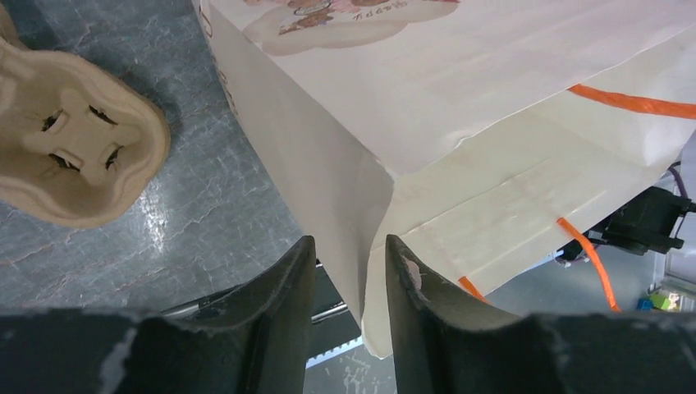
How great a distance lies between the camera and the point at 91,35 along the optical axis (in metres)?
0.284

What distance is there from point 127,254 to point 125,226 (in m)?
0.027

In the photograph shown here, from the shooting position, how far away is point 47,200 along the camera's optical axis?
0.237 m

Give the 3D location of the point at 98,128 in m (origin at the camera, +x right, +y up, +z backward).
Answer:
(-0.198, 0.054, -0.272)

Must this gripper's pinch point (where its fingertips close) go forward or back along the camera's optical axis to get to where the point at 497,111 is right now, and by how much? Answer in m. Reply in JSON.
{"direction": "back", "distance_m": 0.024}

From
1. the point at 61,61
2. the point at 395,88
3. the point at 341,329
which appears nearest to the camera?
the point at 395,88

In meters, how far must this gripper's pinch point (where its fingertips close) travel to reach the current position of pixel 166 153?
0.192

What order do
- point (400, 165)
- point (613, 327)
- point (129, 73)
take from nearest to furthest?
1. point (613, 327)
2. point (400, 165)
3. point (129, 73)

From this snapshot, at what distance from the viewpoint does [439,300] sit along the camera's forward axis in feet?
0.268

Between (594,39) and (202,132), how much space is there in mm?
305

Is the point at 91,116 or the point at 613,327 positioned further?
the point at 91,116

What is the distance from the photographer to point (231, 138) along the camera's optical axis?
0.344 meters

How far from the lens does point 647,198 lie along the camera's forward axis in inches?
17.52

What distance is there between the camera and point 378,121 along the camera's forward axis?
0.401ft

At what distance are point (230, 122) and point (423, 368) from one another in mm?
320

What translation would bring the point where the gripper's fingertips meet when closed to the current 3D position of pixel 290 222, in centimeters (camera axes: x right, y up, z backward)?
(-6.6, -0.8, -23.7)

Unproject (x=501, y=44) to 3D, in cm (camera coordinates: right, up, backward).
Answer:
(6.1, 6.4, -14.6)

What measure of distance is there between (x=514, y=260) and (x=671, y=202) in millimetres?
336

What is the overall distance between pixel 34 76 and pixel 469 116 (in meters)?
0.272

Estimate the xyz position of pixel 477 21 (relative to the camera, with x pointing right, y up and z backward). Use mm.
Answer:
(54, 77, -154)

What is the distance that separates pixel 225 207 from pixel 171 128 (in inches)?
3.47

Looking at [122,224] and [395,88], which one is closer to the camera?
[395,88]

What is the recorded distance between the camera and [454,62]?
141mm

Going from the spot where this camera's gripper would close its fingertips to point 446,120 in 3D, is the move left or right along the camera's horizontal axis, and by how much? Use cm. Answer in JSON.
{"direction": "right", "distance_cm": 3.4}

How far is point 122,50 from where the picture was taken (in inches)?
11.58

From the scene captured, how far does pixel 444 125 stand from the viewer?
0.121 m
